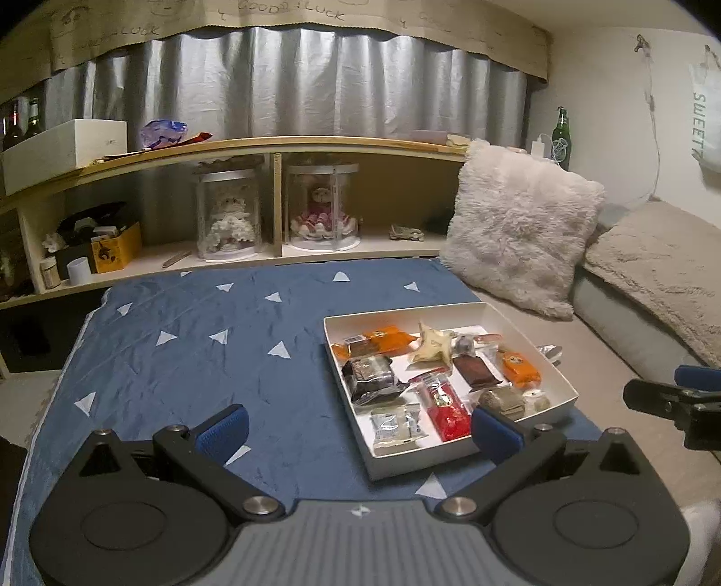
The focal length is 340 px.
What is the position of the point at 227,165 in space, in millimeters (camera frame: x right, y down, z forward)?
(-310, -384, 681)

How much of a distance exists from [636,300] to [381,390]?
59.1cm

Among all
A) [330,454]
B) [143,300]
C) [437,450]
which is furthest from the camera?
[143,300]

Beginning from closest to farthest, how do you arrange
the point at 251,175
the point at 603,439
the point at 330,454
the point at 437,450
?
the point at 603,439
the point at 437,450
the point at 330,454
the point at 251,175

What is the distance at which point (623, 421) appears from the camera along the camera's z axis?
440 mm

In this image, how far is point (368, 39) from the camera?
0.770 meters

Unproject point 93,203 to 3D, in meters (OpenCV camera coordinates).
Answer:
(-0.848, -0.400, 0.763)

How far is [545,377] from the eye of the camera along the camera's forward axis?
1.558 feet

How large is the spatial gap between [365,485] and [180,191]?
3.137ft

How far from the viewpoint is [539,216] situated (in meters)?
0.643

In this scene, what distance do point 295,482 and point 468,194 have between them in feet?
2.353

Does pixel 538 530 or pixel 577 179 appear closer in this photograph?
pixel 538 530

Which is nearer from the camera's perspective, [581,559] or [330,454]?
[581,559]

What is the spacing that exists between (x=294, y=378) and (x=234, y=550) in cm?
44.6

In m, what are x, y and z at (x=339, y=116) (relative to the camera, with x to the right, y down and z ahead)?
(-0.063, -0.674, 0.918)

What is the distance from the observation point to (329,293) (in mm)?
677

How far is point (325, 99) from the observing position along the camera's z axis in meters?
0.862

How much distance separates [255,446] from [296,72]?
3.286 ft

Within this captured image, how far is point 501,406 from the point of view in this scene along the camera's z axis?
1.331 feet

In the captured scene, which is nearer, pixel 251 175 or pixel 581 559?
pixel 581 559

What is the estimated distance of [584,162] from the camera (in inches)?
35.83

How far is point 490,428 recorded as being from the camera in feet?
0.386

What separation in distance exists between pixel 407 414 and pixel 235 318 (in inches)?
13.84
